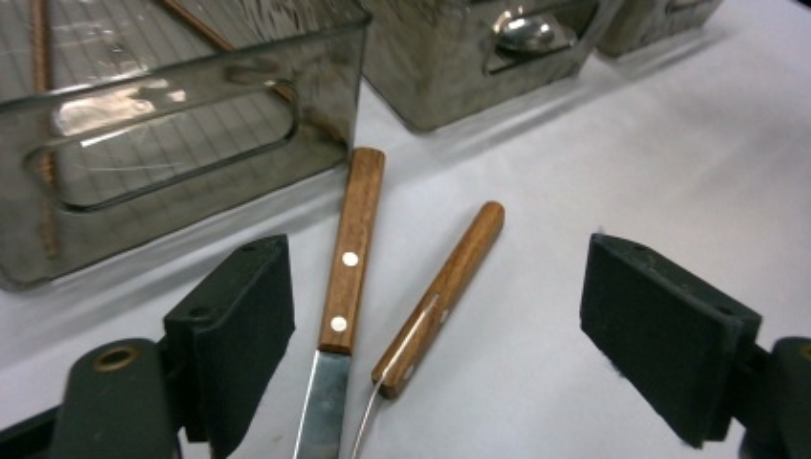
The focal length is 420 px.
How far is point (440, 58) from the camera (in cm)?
19.1
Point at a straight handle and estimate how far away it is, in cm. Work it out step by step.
Location: (356, 228)
Endpoints: (334, 247), (368, 253)
Apparent size = √((368 - 334)² + (253 - 247)²) = 35 px
True size ≈ 1.4 cm
Distance = focal length · true size / apparent size = 420 · 1.4 / 35 = 16.8 cm
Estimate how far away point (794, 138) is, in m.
0.295
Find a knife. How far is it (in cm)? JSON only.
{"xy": [393, 371], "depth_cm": 14.6}
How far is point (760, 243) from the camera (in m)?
0.230
